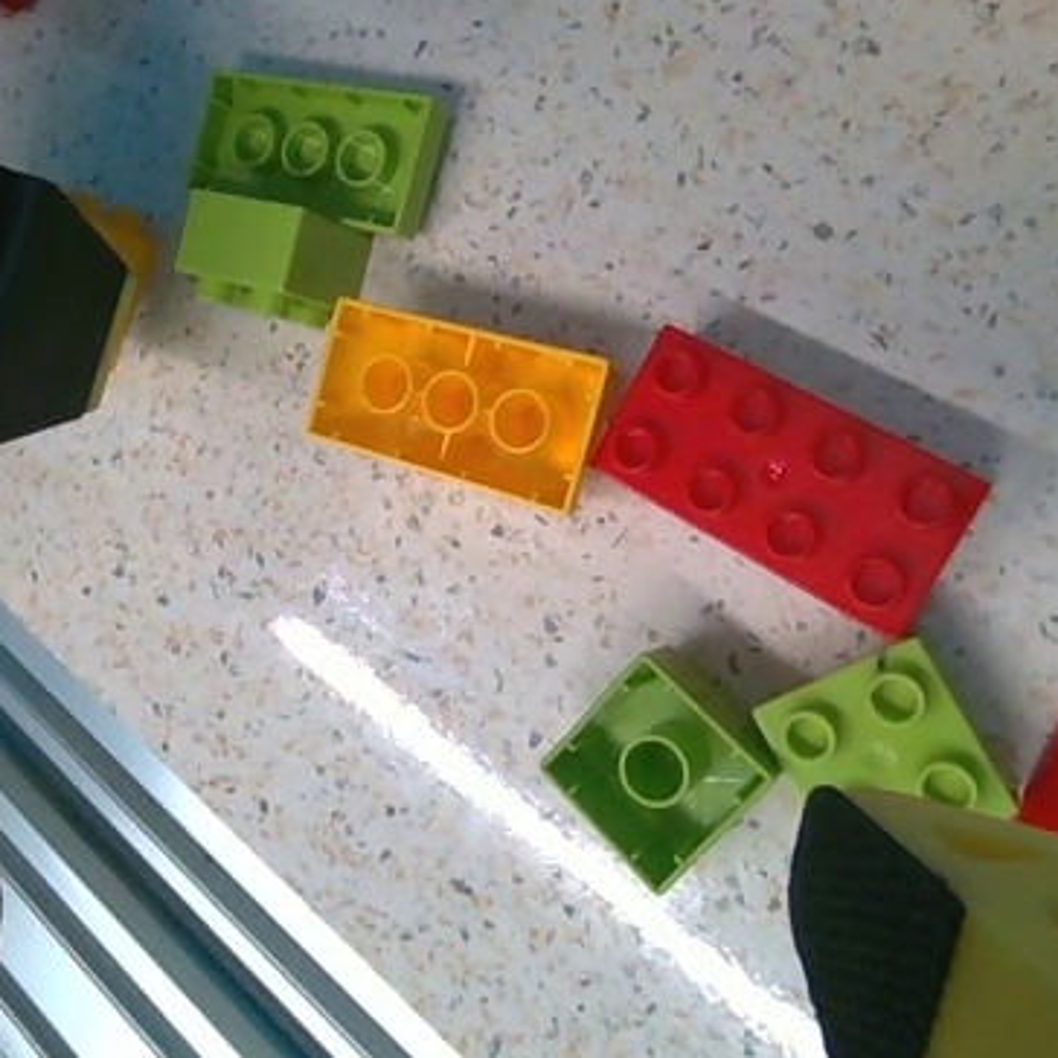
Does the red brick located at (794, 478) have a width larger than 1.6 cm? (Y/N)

Y

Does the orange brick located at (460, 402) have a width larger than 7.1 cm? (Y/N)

N

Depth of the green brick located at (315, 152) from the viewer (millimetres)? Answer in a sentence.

Looking through the camera, the green brick located at (315, 152) is about 273 mm away.

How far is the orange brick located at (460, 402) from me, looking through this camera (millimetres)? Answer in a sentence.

The depth of the orange brick located at (460, 402) is 236 mm.

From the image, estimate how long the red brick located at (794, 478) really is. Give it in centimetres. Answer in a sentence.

In real life, the red brick located at (794, 478) is about 6.3 cm long.

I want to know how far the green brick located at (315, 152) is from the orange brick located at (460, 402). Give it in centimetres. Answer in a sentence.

The distance of the green brick located at (315, 152) from the orange brick located at (460, 402) is about 7.8 cm.

